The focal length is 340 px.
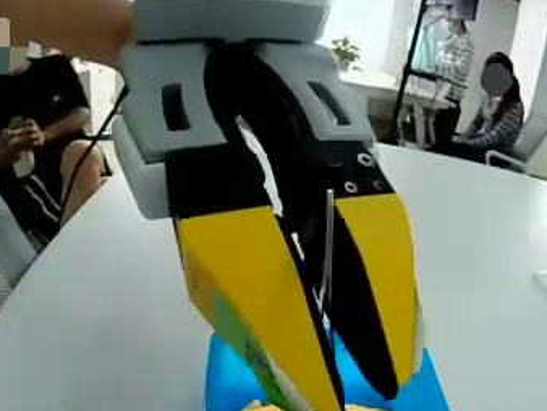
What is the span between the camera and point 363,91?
83.31 inches

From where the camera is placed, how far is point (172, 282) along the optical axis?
0.28 m

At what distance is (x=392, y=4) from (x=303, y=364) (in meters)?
4.40

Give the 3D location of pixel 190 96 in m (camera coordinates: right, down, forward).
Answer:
(-0.026, -0.034, 0.101)

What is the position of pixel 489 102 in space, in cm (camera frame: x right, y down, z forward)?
(135.6, -72.2, 183.1)

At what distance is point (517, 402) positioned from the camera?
17.6cm

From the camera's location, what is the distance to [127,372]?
197mm

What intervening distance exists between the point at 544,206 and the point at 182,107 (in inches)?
28.90

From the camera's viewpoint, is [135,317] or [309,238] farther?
[135,317]

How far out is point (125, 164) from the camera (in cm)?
9.3

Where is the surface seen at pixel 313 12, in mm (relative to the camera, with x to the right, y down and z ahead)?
(13, -77, 119)

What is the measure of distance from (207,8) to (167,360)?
20.9cm

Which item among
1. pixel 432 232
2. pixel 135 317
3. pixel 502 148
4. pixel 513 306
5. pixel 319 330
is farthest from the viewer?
pixel 502 148

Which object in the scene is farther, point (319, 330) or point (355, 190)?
point (355, 190)

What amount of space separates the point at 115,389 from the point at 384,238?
0.659 ft

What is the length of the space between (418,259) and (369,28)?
4.00m

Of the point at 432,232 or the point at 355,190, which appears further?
the point at 432,232

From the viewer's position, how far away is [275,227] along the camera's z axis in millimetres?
76

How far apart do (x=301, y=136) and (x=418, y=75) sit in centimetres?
189.2

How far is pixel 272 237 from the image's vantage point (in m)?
0.07

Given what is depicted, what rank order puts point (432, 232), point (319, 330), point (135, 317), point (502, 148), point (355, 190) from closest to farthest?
point (319, 330) < point (355, 190) < point (135, 317) < point (432, 232) < point (502, 148)

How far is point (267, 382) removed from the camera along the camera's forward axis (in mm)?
66

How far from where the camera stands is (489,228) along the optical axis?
1.385 feet
